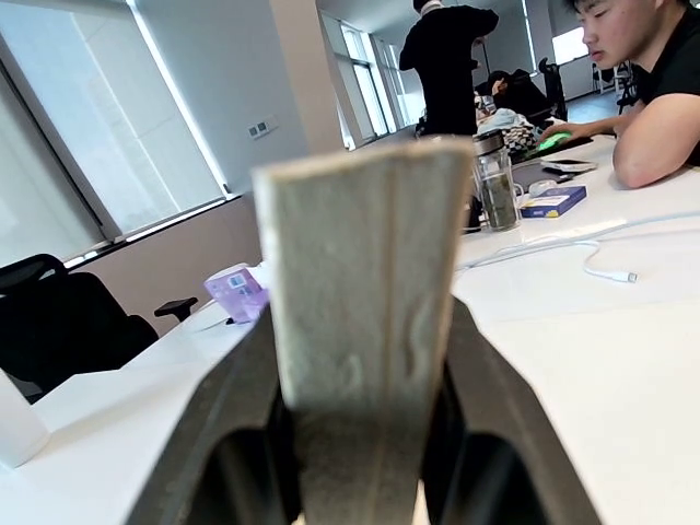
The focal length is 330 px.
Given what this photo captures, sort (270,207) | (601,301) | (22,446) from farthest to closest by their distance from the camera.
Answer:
(22,446), (601,301), (270,207)

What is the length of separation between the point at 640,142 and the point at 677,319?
432mm

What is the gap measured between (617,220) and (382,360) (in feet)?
2.04

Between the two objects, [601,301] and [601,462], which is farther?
[601,301]

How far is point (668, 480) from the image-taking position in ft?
0.65

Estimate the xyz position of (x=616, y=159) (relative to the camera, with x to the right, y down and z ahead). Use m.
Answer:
(0.485, -0.223, 0.617)

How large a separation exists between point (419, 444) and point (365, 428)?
1.1cm

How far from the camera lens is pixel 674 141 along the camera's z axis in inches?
21.56

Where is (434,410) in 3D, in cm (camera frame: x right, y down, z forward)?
(1.4, 2.4, 6.0)

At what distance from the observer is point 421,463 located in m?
0.06

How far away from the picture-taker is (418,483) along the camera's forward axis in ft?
0.22

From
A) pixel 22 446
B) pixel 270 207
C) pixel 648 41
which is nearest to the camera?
pixel 270 207

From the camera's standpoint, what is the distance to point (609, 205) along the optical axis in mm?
578

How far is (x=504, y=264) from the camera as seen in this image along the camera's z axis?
0.53 meters

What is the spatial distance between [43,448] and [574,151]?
1.39m

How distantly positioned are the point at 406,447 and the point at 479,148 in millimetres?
647

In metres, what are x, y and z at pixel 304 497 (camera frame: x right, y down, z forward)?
(-0.010, 0.044, 0.067)

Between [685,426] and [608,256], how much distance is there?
0.28m

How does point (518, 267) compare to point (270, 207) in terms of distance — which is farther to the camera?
point (518, 267)

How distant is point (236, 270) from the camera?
26.38 inches

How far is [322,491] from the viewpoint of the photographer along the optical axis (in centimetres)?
6.6

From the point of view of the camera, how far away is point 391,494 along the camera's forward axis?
2.65 inches

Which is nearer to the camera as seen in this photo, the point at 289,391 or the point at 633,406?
the point at 289,391
